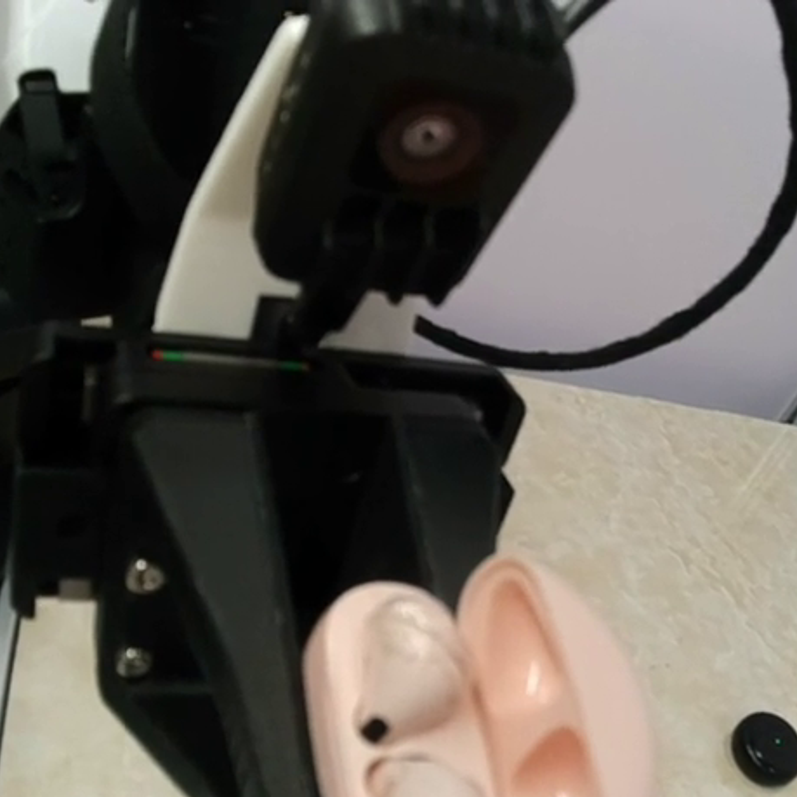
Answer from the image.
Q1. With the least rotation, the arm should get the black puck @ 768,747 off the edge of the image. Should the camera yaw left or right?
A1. left

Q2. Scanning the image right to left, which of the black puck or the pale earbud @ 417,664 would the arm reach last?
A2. the pale earbud

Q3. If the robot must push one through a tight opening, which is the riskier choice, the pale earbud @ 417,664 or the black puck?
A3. the black puck

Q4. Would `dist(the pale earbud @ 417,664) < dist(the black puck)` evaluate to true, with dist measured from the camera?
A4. yes

